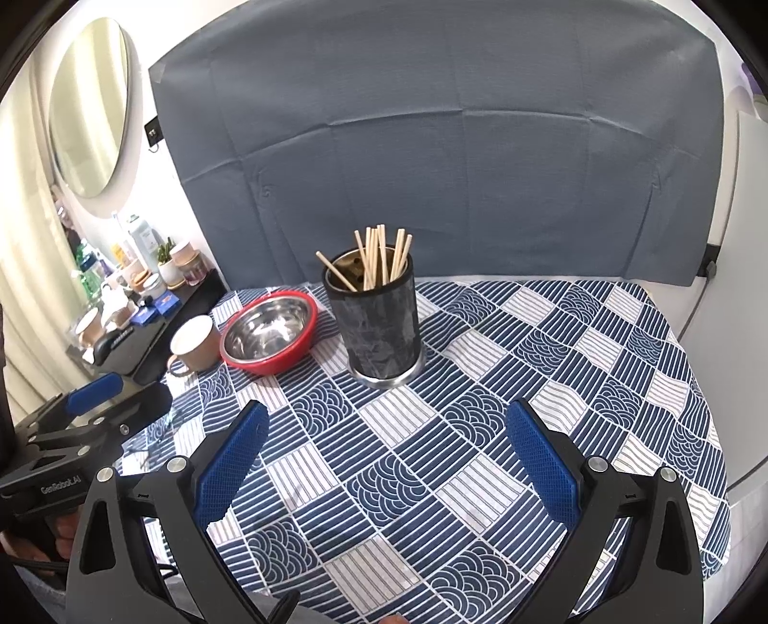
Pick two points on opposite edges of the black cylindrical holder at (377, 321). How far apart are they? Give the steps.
Physical span ≈ 9.6 cm
Edges: (337, 322), (417, 312)
Span in the image = sqrt((417 - 337)^2 + (322 - 312)^2) = 81 px
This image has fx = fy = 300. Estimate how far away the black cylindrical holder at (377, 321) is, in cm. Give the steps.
Depth = focal length * physical span / span in the image = 300 * 9.6 / 81 = 35.6 cm
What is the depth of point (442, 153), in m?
0.399
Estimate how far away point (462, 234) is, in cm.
49.2
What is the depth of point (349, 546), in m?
0.248
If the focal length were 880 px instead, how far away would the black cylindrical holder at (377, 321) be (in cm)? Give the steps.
Depth = focal length * physical span / span in the image = 880 * 9.6 / 81 = 104.3 cm
